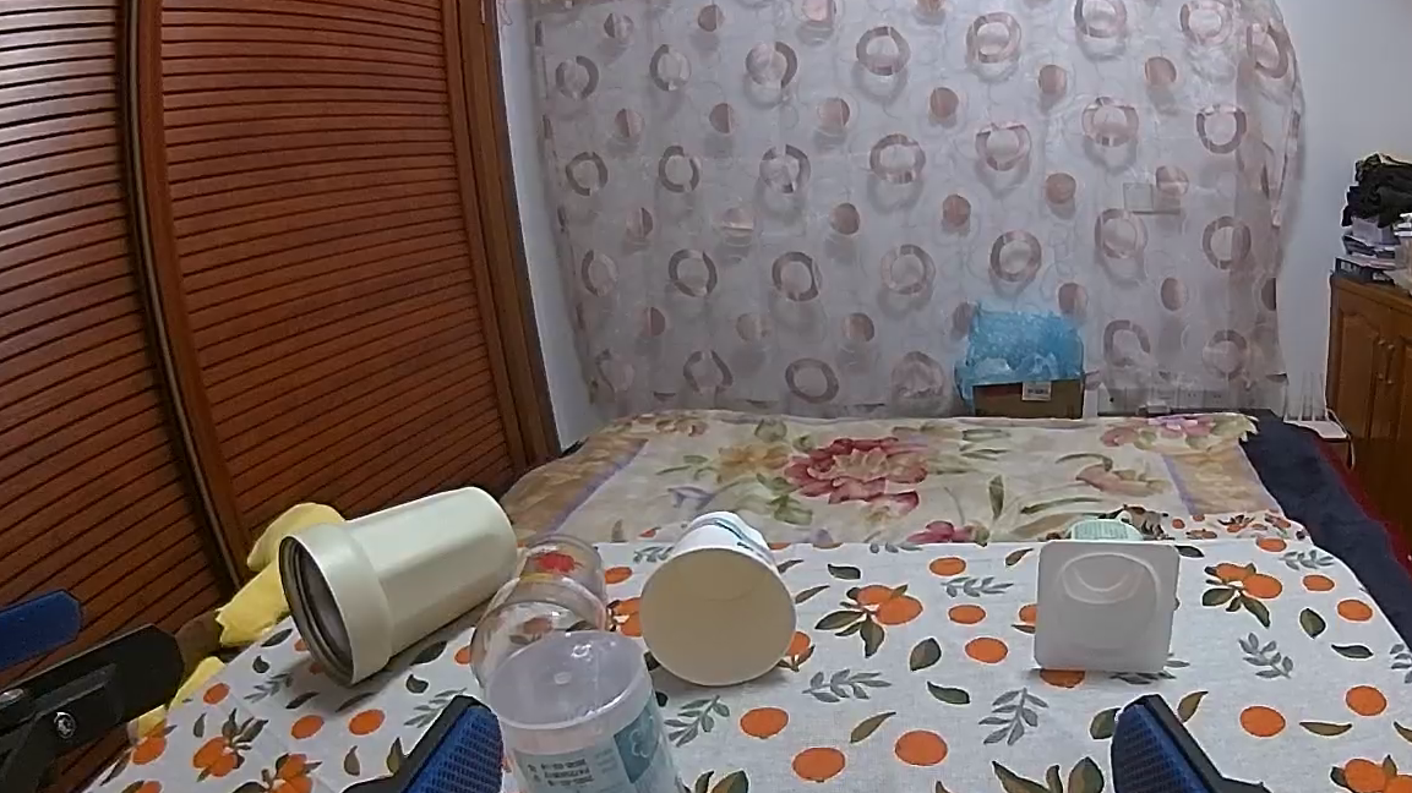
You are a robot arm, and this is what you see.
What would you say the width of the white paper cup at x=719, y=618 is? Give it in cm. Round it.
7 centimeters
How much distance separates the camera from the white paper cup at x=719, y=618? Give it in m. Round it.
0.34 meters
